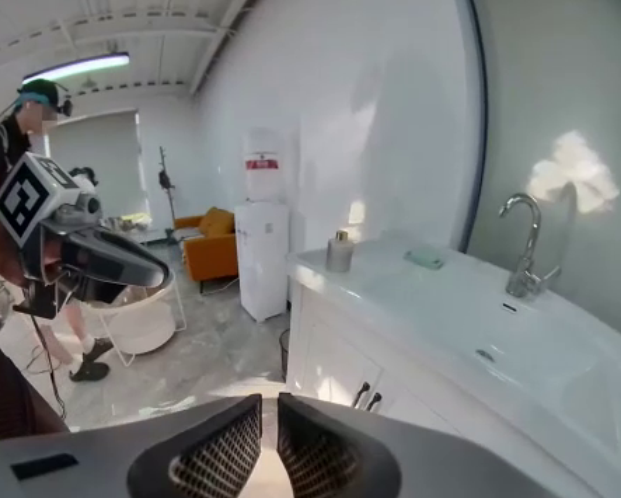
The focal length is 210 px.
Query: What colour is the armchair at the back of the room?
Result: Orange
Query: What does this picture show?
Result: It shows a bright white room with a sink counter on the right, a water dispenser further back and people on the left, seen from a camera above a gripper.
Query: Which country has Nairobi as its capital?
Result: Nairobi is the capital of Kenya.
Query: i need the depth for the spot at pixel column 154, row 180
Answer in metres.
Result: 3.02
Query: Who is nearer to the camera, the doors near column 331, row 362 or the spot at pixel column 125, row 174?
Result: doors near column 331, row 362
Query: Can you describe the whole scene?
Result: A gripper points into a bright room with white walls and a grey floor. On the right is a white vanity with a sink, a tap and a bottle, and further back are a water dispenser and an armchair. On the left, a person wearing a cap stands near a white round table or basket, with another gripper-like device in front.
